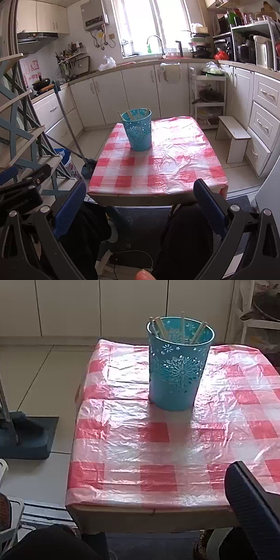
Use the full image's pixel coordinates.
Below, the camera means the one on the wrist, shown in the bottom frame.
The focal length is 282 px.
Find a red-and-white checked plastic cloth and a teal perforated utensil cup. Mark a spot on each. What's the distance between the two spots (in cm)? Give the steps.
Red-and-white checked plastic cloth: at (203, 444), depth ≈ 48.2 cm
Teal perforated utensil cup: at (179, 367), depth ≈ 49.6 cm
Gap in the image plane ≈ 14.5 cm
Depth gap = 49.6 − 48.2 = 1.4 cm
Distance = √(gap in the image plane² + depth gap²) = √(14.5² + 1.4²) = 14.6 cm
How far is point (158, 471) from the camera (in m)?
0.434
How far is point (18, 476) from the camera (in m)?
0.925
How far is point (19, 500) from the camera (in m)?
0.840
